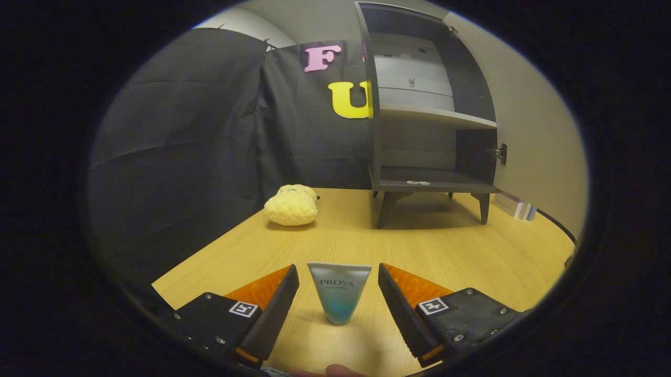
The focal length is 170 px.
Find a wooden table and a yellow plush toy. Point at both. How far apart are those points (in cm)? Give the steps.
Wooden table: pixel (451, 251), depth ~ 28.3 cm
Yellow plush toy: pixel (292, 206), depth ~ 39.1 cm
Offset across the image ~ 35.5 cm
Depth offset = 39.1 - 28.3 = 10.8 cm
Total distance = sqrt(offset across the image**2 + depth offset**2) = sqrt(35.5**2 + 10.8**2) = 37.1 cm
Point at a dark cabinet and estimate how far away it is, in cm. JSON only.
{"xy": [428, 115], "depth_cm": 32.5}
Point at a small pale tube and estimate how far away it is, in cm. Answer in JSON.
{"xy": [339, 293], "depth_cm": 12.4}
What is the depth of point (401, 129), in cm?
52.0
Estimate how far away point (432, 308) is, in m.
0.059
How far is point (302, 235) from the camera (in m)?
0.398
